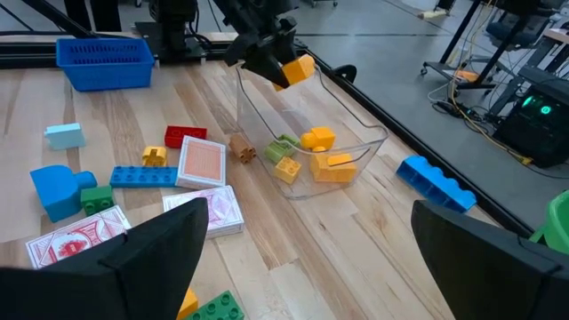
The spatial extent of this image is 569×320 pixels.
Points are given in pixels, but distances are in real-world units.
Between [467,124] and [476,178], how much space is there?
83.5cm

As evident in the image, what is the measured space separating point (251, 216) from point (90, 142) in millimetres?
277

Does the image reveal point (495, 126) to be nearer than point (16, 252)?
No

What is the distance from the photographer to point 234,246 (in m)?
0.36

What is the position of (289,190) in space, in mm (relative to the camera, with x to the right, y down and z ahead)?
(7, 45, 442)

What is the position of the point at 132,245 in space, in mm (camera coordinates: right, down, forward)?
(-36, 20, 68)

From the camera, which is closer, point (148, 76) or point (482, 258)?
point (482, 258)

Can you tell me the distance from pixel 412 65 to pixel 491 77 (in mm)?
876

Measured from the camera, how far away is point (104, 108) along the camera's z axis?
0.51 meters

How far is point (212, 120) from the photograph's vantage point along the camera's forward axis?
1.793 feet

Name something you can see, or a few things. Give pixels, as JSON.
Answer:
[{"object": "clear tub", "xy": [310, 141]}]

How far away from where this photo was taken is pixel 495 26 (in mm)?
3057

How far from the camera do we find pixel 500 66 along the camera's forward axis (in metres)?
3.26

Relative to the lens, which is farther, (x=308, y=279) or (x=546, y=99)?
(x=546, y=99)

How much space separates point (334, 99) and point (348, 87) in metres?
0.06

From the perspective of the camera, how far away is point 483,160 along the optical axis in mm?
2325

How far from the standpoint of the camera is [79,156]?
0.42 metres

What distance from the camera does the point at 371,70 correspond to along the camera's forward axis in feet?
10.52
